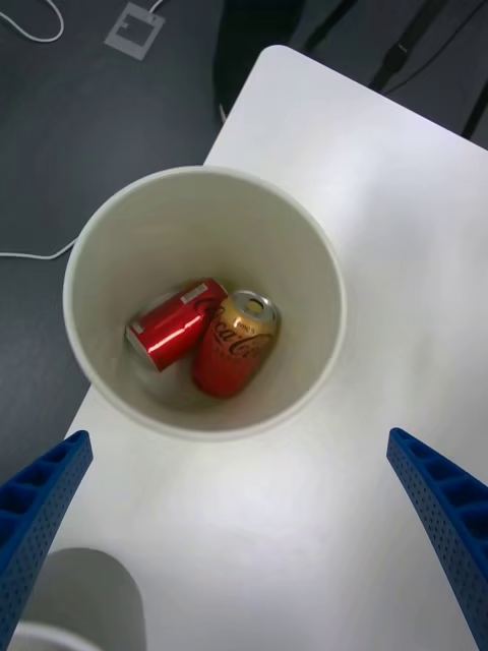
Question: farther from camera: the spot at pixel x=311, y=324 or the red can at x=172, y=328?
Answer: the red can at x=172, y=328

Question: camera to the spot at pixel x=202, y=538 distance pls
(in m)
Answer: 0.468 m

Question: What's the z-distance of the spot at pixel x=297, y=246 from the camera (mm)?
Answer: 363 mm

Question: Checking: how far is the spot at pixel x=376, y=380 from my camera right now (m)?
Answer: 0.561 m

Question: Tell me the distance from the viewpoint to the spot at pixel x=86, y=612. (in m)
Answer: 0.293 m

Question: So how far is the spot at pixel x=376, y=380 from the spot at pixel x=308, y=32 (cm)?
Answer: 175.7 cm

